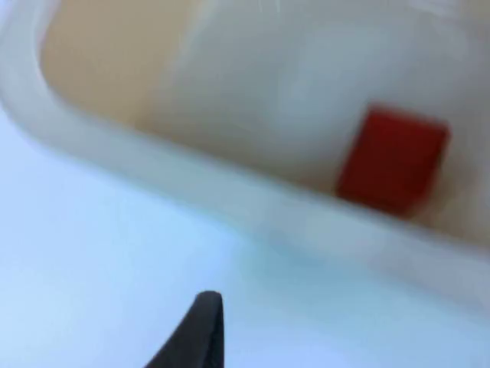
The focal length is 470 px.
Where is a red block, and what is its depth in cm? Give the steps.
Pixel: (392, 160)
Edge pixels: (353, 147), (435, 176)
Size in pixels = √((435 - 353)² + (176 - 147)²) = 87 px
True size ≈ 5.1 cm
Distance from the camera = focal length · true size / size in pixels = 470 · 5.1 / 87 = 27.6 cm
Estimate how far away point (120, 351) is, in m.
0.290
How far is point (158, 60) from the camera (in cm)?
33.6
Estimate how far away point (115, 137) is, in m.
0.192
